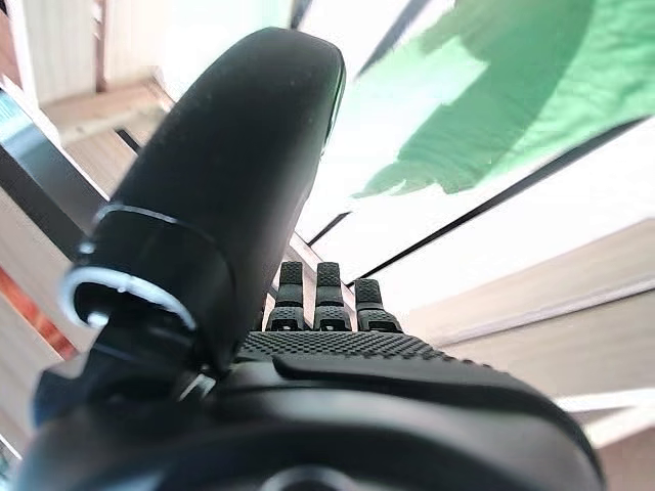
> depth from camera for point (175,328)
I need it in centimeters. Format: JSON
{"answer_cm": 5.4}
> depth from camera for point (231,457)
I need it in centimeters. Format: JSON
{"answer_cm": 4.3}
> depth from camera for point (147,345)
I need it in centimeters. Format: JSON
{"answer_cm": 5.1}
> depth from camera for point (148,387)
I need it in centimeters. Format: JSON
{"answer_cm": 4.9}
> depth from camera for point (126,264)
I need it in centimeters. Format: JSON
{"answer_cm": 5.0}
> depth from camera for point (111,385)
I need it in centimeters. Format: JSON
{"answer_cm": 4.9}
